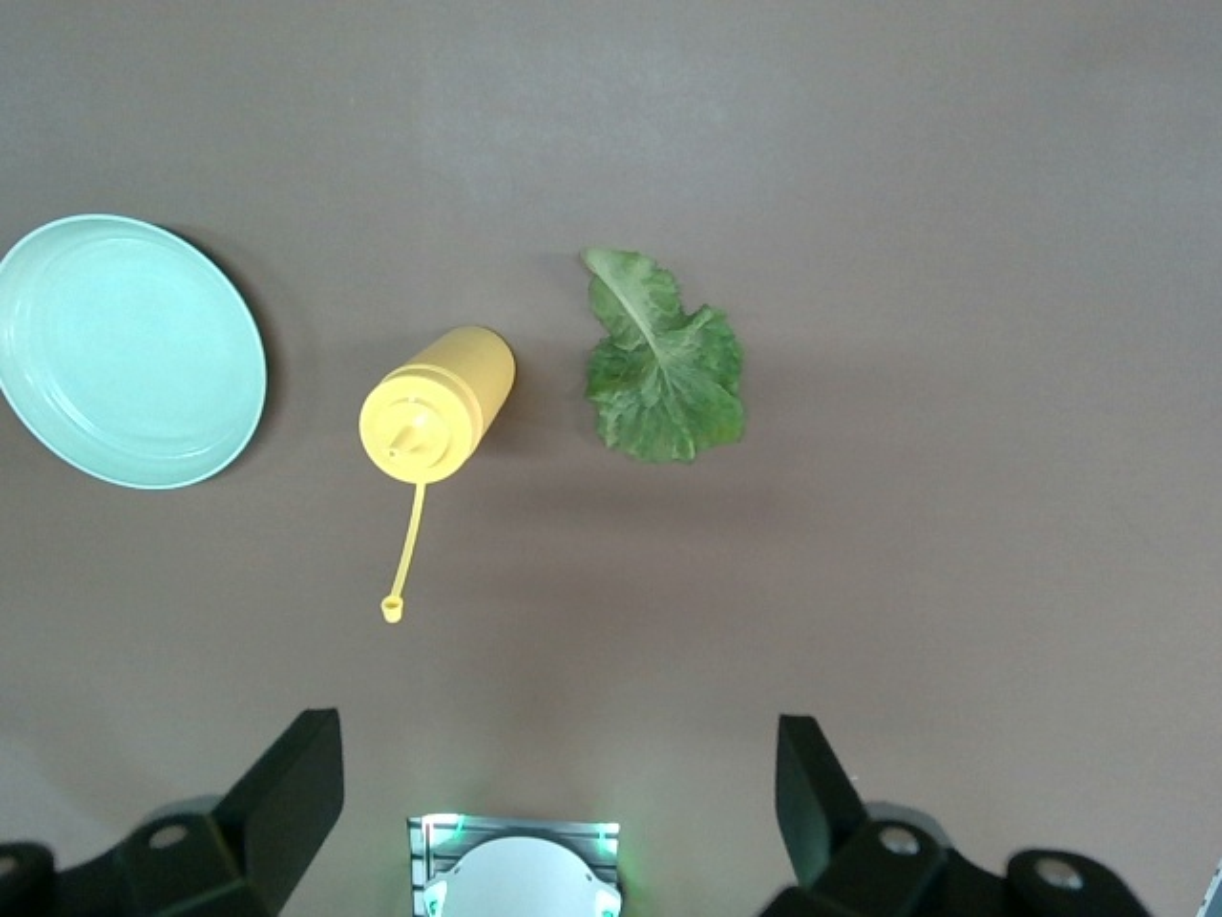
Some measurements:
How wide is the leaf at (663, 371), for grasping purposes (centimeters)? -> Somewhere near 11.2 cm.
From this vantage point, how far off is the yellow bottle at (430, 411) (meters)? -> 0.390 m, roughly.
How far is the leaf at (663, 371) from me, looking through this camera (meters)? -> I'd estimate 0.537 m.
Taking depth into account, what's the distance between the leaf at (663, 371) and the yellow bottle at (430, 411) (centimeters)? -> Looks like 20.2 cm.
